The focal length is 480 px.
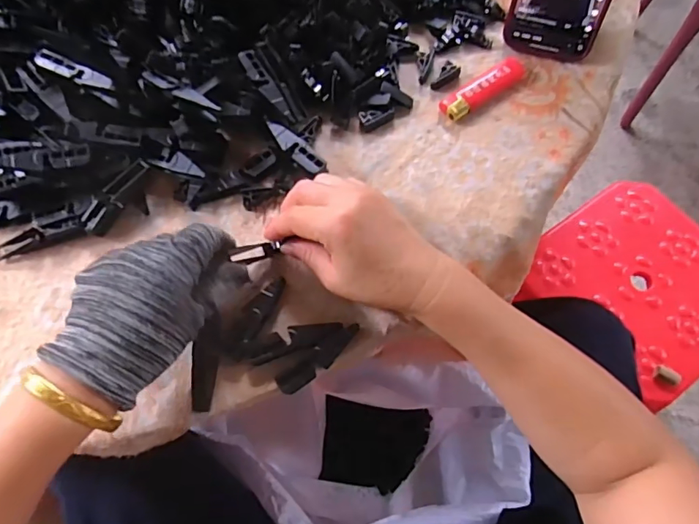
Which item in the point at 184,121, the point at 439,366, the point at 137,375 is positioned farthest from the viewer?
the point at 439,366

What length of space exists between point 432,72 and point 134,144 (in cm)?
24.9

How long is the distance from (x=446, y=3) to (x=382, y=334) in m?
0.302

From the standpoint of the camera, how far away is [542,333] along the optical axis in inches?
12.82

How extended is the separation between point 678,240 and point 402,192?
0.491 metres

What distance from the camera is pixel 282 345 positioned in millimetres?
329

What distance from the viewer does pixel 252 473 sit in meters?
0.502

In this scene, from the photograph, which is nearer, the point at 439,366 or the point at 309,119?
the point at 309,119

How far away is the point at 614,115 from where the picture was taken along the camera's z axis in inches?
44.31

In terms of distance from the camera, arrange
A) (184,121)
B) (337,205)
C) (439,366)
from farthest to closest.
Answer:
(439,366), (184,121), (337,205)

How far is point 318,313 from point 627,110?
1.072 m

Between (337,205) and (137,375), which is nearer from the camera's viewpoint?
(137,375)

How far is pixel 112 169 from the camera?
0.366m

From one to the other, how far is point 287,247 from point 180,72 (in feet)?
0.486

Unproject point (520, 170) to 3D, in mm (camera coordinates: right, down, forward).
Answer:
(136, -72, 376)

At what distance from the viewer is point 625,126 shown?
43.25 inches

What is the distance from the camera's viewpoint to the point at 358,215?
0.994ft

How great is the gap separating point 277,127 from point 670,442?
0.355 metres

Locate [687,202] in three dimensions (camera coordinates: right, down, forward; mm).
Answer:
(753, -133, 1038)

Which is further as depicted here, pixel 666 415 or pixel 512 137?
pixel 666 415

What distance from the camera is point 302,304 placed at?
35.3 cm

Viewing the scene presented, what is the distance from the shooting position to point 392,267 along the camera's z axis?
0.996ft

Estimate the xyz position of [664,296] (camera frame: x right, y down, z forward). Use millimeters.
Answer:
(423, 47, 626)
